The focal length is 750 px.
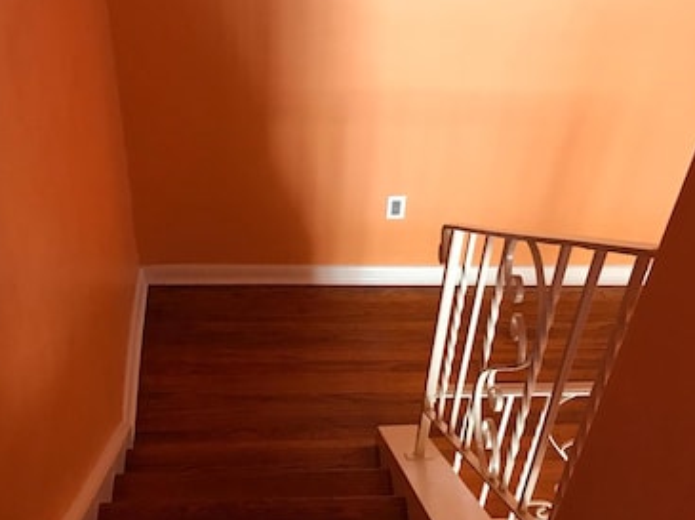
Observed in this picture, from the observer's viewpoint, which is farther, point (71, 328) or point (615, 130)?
point (615, 130)

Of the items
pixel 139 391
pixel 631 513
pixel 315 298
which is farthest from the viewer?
pixel 315 298

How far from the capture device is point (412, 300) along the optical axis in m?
3.75

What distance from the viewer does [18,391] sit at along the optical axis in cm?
153

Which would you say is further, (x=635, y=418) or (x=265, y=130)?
(x=265, y=130)

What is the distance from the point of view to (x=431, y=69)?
3258mm

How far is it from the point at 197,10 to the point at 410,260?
1548 millimetres

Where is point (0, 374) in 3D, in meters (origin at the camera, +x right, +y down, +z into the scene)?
(-0.68, 0.22, 1.42)

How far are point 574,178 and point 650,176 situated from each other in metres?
0.35

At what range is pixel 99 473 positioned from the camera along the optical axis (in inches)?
88.7

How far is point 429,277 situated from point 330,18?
138 centimetres

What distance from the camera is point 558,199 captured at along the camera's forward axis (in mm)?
3600

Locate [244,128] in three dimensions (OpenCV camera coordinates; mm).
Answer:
(-457, -577, 3322)

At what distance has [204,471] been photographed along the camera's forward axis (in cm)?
255

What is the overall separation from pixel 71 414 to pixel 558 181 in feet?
8.08

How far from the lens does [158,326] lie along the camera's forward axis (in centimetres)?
344

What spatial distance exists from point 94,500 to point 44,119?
1088 millimetres

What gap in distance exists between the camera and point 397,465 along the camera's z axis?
93.8 inches

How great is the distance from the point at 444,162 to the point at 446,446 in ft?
4.24

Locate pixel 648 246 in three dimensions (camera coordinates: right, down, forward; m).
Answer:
(0.50, -0.02, 1.26)

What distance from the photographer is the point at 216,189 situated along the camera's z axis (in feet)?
11.3

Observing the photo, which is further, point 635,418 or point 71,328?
point 71,328

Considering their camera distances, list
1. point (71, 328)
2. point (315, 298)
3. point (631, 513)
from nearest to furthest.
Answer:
point (631, 513), point (71, 328), point (315, 298)
